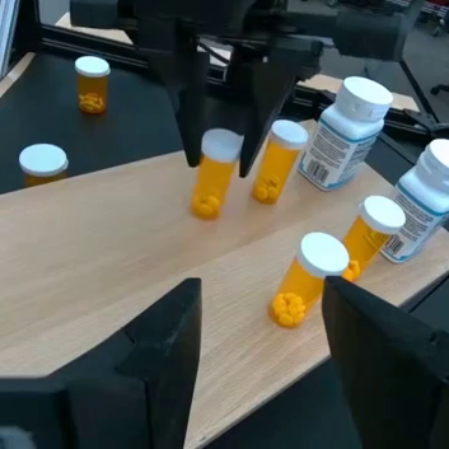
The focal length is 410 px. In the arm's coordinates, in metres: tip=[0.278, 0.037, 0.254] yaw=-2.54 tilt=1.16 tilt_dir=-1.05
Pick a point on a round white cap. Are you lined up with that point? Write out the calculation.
Round white cap: at (323, 257)
Going straight down, the gripper lands at: (195, 439)
Offset right in the picture ≈ 0.053 m
Offset up in the picture ≈ 0.070 m
Picture right, in the arm's axes = (cos(yaw), sin(yaw)) = (cos(-2.54), sin(-2.54)) = (-0.824, -0.566)
Picture up, in the arm's axes = (-sin(yaw), cos(yaw)) = (0.566, -0.824)
Move = offset right · picture right + offset up · picture up = 0.053 · (-0.824, -0.566) + 0.070 · (0.566, -0.824) = (-0.004, -0.088) m
New position = tip + move = (0.278, 0.037) + (-0.004, -0.088) = (0.274, -0.051) m
Length of the move = √((-0.004)² + (-0.088)²) = 0.088 m
Lined up (within 0.02 m)? 0.088 ≥ 0.02, so no
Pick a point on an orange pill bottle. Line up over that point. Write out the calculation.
Orange pill bottle: at (286, 143)
Going straight down, the gripper lands at: (195, 439)
Offset right in the picture ≈ 0.045 m
Offset up in the picture ≈ 0.169 m
Picture right, in the arm's axes = (cos(yaw), sin(yaw)) = (cos(-2.54), sin(-2.54)) = (-0.824, -0.566)
Picture up, in the arm's axes = (-sin(yaw), cos(yaw)) = (0.566, -0.824)
Move = offset right · picture right + offset up · picture up = 0.045 · (-0.824, -0.566) + 0.169 · (0.566, -0.824) = (0.059, -0.165) m
New position = tip + move = (0.278, 0.037) + (0.059, -0.165) = (0.337, -0.128) m
Length of the move = √(0.059² + (-0.165)²) = 0.175 m
Lined up before moving (within 0.02 m)? 0.175 ≥ 0.02, so no
